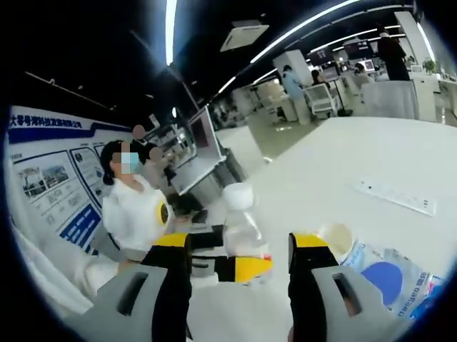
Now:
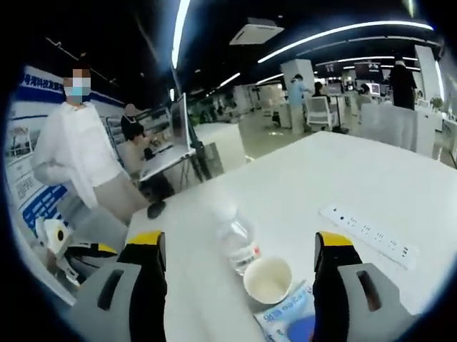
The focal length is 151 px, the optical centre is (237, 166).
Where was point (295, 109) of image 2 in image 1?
[298, 101]
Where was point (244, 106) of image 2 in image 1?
[246, 108]
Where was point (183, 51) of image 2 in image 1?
[177, 67]
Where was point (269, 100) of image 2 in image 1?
[269, 96]
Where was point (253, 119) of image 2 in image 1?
[258, 119]
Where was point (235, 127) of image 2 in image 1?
[246, 129]
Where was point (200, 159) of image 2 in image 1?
[228, 164]
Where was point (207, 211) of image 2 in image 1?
[253, 209]
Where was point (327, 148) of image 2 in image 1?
[341, 132]
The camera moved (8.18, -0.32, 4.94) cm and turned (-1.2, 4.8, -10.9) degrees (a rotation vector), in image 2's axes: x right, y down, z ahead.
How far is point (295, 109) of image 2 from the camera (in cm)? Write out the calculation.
Same point in image 1: (298, 101)
Lens distortion: too large to triangulate
Depth ≈ 326.0 cm
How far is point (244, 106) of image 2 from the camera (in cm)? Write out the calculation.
Same point in image 1: (246, 108)
Lens distortion: small
With the camera's turn undone = (246, 108) rotated by (1.2, -4.8, 10.9) degrees = (245, 106)
Disparity in x = 245 − 244 = 1 px, too small to triangulate
Depth ≈ 534.4 cm
